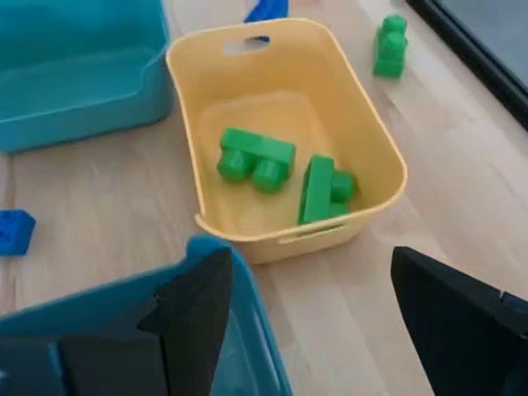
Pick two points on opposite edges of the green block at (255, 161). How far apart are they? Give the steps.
Actual span ≈ 5.9 cm
Edges: (222, 152), (291, 171)
Span in pixels = sqrt((291 - 222)^2 + (171 - 152)^2) = 72 px
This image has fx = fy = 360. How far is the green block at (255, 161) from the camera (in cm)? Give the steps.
Depth = focal length * actual span / span in pixels = 360 * 5.9 / 72 = 29.5 cm
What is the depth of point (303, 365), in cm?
23.9
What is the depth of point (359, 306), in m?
0.260
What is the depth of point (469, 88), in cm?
38.4
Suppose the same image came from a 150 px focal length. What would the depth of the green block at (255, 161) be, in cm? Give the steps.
Depth = focal length * actual span / span in pixels = 150 * 5.9 / 72 = 12.3 cm
